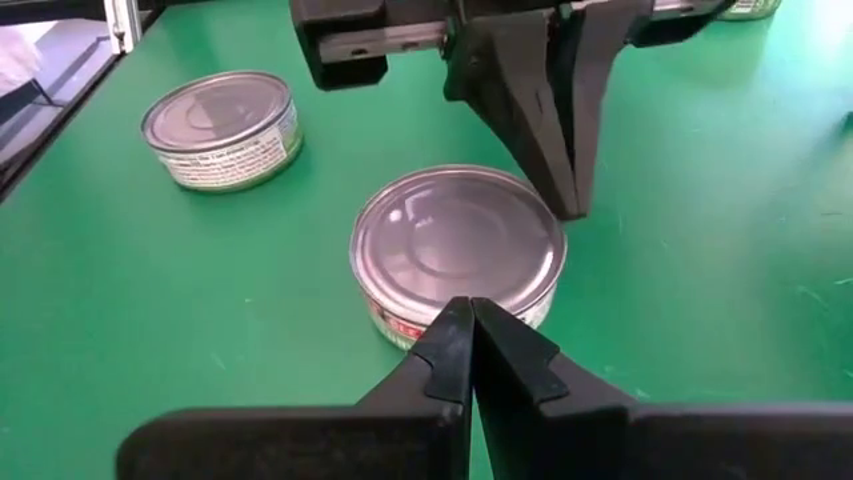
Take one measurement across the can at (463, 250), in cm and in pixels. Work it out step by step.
Physical span ≈ 7.6 cm
Edge pixels: (354, 269), (564, 234)
Span in the image = √((564 - 354)² + (269 - 234)²) = 213 px
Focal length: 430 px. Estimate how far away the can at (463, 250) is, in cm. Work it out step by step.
Distance = focal length × physical span / span in the image = 430 × 7.6 / 213 = 15.3 cm
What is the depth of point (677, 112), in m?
0.28
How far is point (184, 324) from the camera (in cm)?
19.3
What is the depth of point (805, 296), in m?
0.18
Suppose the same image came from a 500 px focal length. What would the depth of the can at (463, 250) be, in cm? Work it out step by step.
Distance = focal length × physical span / span in the image = 500 × 7.6 / 213 = 17.8 cm
